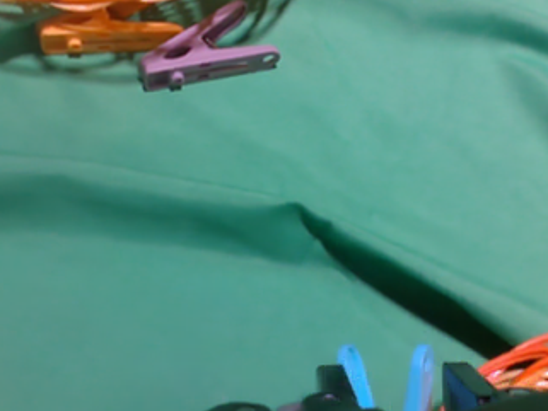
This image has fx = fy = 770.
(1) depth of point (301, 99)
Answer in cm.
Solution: Approximately 31.6 cm.
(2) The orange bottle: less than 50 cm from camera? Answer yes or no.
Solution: I don't see the orange bottle anywhere in the frame.
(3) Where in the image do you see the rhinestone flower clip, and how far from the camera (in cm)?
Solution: This image doesn't seem to have a rhinestone flower clip in it.
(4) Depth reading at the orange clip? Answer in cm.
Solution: Somewhere near 30.3 cm.
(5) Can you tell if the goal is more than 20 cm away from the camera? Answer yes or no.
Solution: The camera can't see the goal from here.
